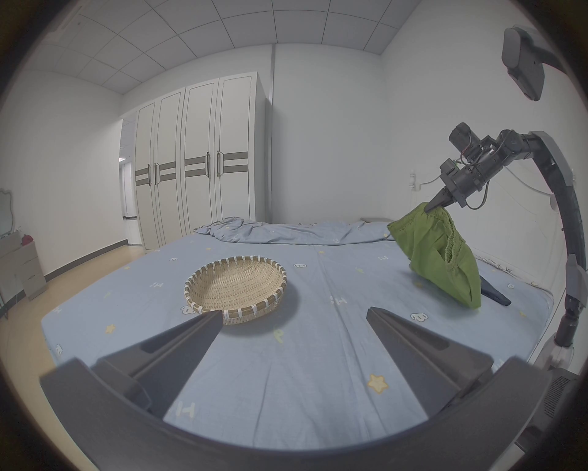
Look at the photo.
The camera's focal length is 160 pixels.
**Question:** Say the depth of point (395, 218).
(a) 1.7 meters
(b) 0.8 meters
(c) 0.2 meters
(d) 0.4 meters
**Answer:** a

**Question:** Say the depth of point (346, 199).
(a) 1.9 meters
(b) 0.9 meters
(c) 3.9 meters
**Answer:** a

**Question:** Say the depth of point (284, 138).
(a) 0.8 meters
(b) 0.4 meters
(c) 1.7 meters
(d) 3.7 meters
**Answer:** c

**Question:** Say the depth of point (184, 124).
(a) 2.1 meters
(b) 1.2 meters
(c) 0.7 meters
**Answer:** b

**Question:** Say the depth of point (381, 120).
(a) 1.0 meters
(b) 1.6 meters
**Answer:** b

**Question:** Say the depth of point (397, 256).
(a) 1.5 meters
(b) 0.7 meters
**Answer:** b

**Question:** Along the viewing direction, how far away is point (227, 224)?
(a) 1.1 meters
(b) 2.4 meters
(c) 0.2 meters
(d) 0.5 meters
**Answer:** a

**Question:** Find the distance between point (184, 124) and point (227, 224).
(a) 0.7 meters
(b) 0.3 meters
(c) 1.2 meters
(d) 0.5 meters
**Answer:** c

